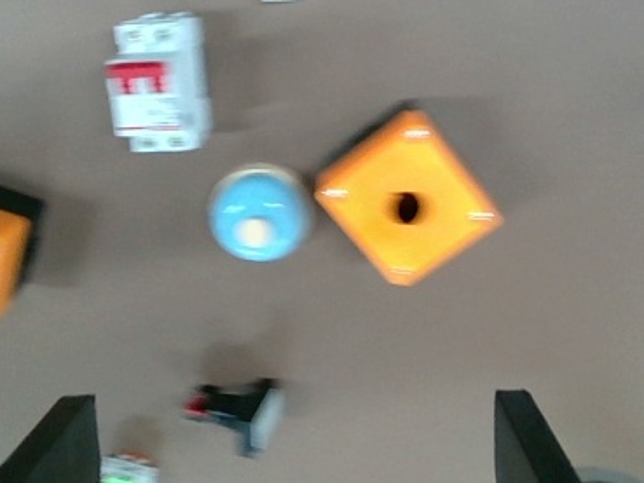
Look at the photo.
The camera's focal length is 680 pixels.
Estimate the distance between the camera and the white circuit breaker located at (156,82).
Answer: 37.0 centimeters.
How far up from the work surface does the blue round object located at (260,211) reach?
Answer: 3.9 centimeters.
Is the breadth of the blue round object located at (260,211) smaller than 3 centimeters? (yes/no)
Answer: No.
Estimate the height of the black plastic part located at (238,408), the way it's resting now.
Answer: 5.0 centimeters.
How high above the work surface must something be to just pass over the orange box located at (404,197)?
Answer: 6.5 centimeters.
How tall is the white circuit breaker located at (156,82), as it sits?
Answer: 7.0 centimeters.
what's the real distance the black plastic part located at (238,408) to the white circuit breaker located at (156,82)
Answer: 25.2 centimeters.
